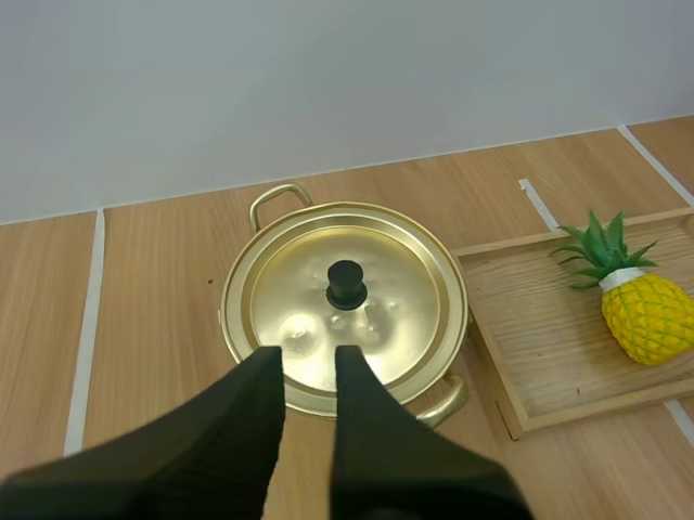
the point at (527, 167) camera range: 48 cm
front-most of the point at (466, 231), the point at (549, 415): The point at (549, 415)
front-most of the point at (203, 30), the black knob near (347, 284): The black knob near (347, 284)
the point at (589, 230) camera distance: 36 cm
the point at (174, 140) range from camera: 40 cm
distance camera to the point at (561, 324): 36 cm
